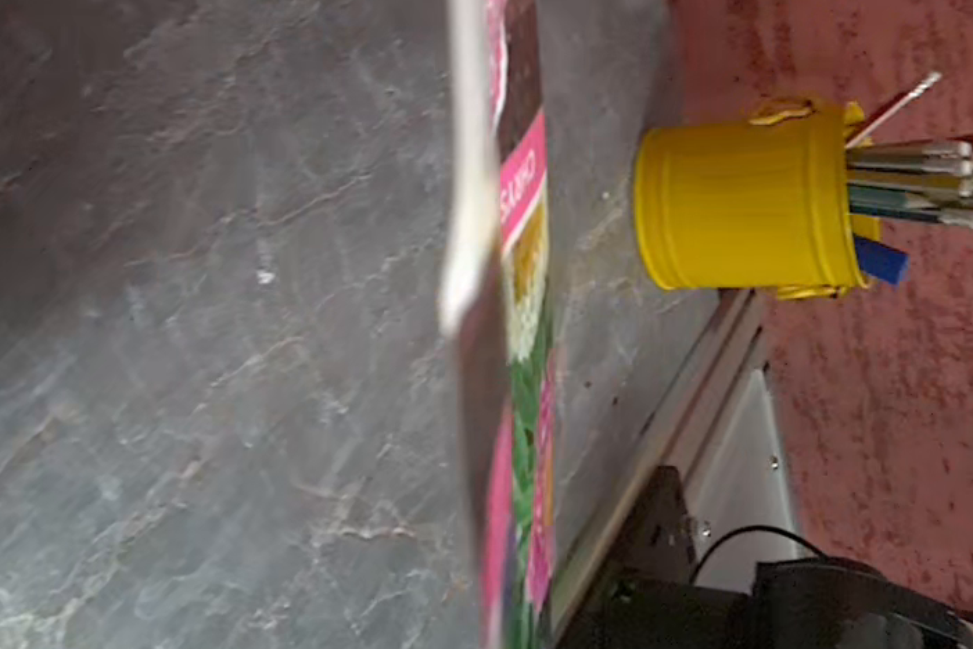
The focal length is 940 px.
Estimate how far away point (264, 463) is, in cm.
27.8
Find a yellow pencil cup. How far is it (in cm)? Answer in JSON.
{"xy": [739, 189], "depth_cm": 49.6}
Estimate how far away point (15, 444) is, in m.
0.214
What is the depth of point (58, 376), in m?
0.223
